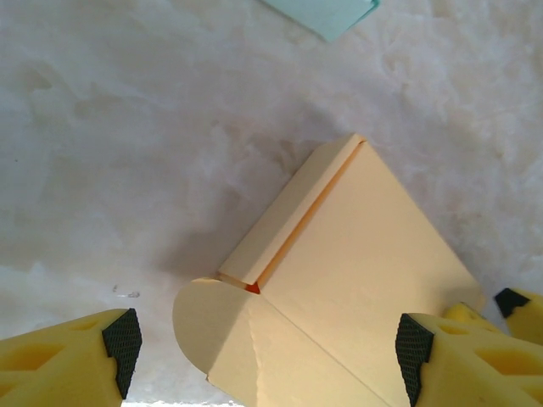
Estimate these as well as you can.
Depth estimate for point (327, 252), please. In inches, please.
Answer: Its depth is about 6.5 in.
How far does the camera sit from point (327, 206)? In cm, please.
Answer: It's roughly 16.9 cm from the lens.
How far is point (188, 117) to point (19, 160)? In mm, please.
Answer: I get 81 mm.
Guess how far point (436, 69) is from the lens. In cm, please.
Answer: Looks like 27.6 cm.
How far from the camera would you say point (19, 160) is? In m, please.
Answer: The depth is 0.146 m.
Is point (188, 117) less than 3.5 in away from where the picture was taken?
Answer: no
